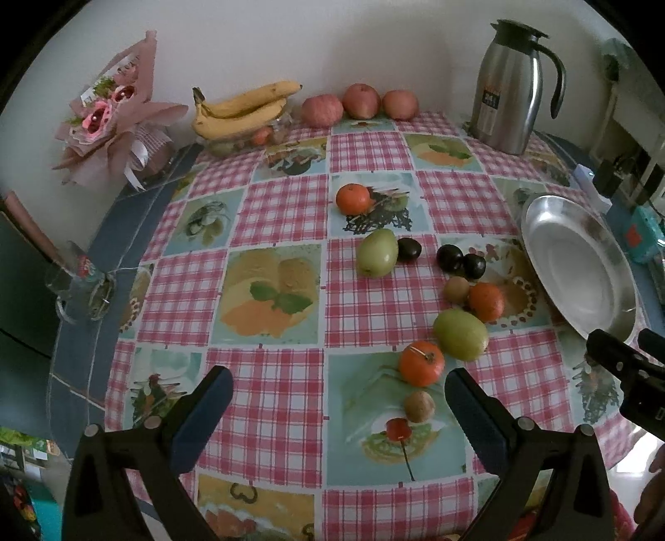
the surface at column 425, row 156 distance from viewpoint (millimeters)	341
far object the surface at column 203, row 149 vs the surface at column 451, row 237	surface at column 203, row 149
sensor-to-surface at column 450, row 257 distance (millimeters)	230
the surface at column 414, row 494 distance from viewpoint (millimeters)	148
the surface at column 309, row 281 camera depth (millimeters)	259
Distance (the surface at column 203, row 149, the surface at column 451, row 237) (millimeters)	542
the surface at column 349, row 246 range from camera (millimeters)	275
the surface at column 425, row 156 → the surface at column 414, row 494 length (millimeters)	426
